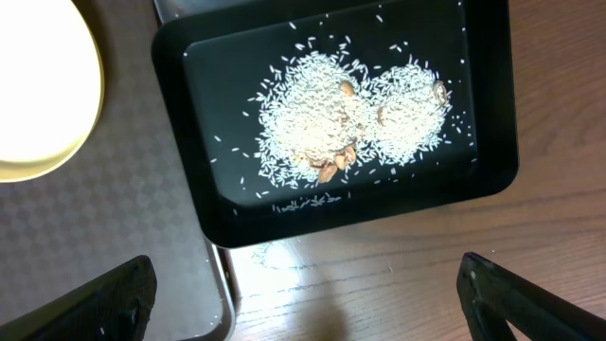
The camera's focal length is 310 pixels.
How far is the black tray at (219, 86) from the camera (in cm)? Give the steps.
True size ~ 28.2 cm
Edges: (171, 125), (513, 103)
Size in pixels = sqrt((513 - 171)**2 + (125 - 103)**2) = 343 px
Distance from the camera = focal length * true size / size in pixels = 310 * 28.2 / 343 = 25.5 cm
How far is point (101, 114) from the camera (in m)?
0.274
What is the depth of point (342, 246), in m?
0.309
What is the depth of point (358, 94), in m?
0.276
